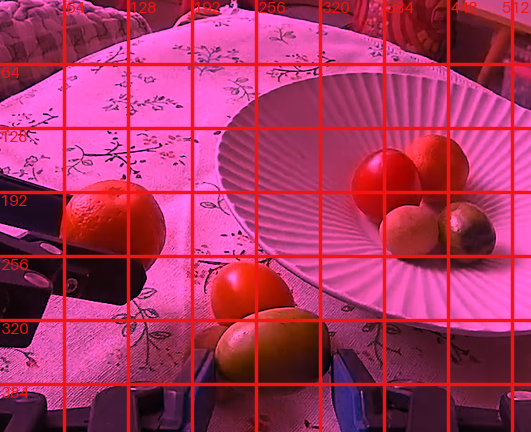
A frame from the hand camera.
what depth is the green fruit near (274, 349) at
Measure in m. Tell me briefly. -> Depth: 0.134 metres.
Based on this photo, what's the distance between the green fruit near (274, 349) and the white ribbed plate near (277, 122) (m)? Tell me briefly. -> Somewhere around 0.175 metres.
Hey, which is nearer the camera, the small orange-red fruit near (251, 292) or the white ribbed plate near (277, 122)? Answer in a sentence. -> The small orange-red fruit is the nearer one.
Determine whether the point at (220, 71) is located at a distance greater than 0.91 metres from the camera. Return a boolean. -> False
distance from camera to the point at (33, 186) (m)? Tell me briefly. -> 0.193 metres from the camera.
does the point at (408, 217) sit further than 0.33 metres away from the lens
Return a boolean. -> False
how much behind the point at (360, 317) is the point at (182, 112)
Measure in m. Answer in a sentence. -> It's 0.132 metres deeper.
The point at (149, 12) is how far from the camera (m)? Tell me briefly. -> Close to 1.512 metres.
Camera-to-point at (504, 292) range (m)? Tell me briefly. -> Estimated at 0.208 metres.
